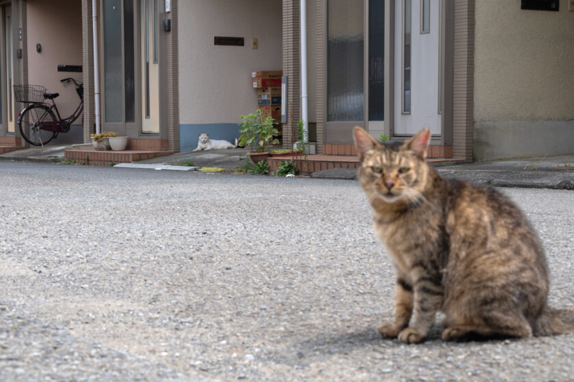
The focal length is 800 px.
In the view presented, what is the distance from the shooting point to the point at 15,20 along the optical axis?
73.4 ft

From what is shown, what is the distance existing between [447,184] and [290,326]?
3.27 ft

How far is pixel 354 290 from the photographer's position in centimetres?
438

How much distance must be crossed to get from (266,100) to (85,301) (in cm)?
1369

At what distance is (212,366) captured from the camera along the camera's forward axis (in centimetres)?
315

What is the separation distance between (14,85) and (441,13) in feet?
44.9

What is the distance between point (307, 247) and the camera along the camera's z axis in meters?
5.56

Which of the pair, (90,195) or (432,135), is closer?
(90,195)

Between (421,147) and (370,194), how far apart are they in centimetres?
29

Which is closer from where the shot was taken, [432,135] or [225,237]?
[225,237]

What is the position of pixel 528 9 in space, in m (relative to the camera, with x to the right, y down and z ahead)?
(3.78, -2.85, 12.52)

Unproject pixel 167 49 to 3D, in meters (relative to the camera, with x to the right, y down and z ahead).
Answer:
(-2.53, -2.99, 16.88)

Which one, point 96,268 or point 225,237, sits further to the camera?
point 225,237

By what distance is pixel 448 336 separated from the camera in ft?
10.8

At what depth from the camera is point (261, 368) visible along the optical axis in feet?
10.3

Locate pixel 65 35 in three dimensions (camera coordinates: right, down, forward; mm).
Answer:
(-6261, -4409, 22578)

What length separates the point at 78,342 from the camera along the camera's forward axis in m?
3.43

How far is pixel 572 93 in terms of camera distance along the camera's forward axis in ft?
43.5

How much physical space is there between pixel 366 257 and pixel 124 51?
46.3 feet

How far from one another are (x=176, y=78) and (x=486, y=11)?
7222 millimetres

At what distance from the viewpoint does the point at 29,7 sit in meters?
22.1

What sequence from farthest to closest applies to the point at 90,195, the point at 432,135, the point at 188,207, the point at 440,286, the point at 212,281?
the point at 432,135, the point at 90,195, the point at 188,207, the point at 212,281, the point at 440,286

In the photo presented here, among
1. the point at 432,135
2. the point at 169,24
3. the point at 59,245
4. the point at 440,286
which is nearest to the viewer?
the point at 440,286
